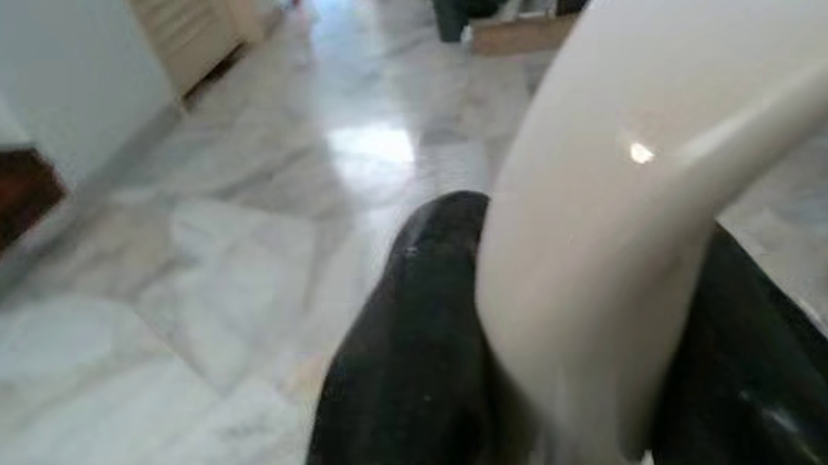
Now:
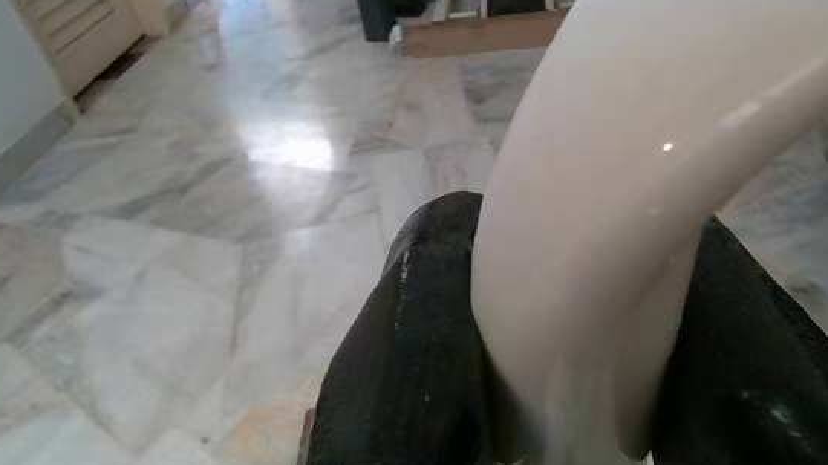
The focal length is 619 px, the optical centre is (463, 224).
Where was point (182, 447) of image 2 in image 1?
[261, 390]
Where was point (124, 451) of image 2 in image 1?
[213, 392]
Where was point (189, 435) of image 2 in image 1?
[266, 381]
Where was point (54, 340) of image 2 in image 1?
[159, 299]
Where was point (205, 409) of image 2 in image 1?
[281, 360]
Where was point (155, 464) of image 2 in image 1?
[237, 403]
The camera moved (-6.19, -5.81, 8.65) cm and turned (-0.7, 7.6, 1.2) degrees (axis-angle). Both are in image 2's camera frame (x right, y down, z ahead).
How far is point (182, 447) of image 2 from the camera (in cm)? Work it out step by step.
Match in image 1: (261, 390)
Lens distortion: small
Corrected for the turn = (261, 390) rotated by (0.7, -7.6, -1.2) degrees = (170, 396)
Disparity in y = 396 − 447 = -51 px
Pixels from centre = 396 − 224 = 172 px
Depth = (focal length × move down − pixels from centre × move ahead) / disparity = (619 × (-5.81) − 172 × 8.65) / (-51) = (-3596.39 − 1487.8) / (-51) = -5084.19 / (-51) = 99.7 cm
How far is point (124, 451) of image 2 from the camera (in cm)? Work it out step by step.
Match in image 1: (213, 392)
Lens distortion: small
Corrected for the turn = (213, 392) rotated by (0.7, -7.6, -1.2) degrees = (116, 401)
Disparity in y = 401 − 451 = -50 px
Pixels from centre = 401 − 224 = 177 px
Depth = (focal length × move down − pixels from centre × move ahead) / disparity = (619 × (-5.81) − 177 × 8.65) / (-50) = (-3596.39 − 1531.05) / (-50) = -5127.44 / (-50) = 102.5 cm
